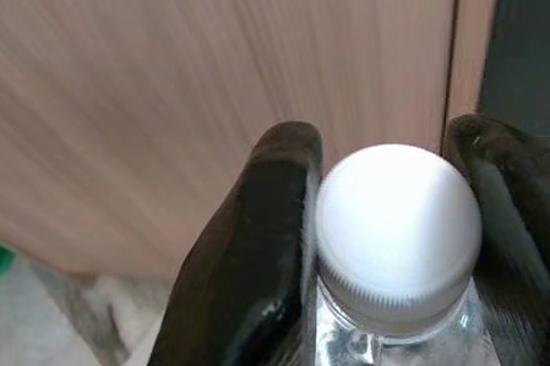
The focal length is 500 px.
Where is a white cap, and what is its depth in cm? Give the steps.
Position in the image: (397, 227)
Edge pixels: (398, 145), (398, 333)
Size in the image = 333 − 145 = 188 px
Actual size ≈ 3.0 cm
Depth = focal length × actual size / size in the image = 500 × 3.0 / 188 = 8.0 cm
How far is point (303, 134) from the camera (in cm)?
8.4
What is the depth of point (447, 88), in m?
0.294
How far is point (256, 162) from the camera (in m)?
0.075
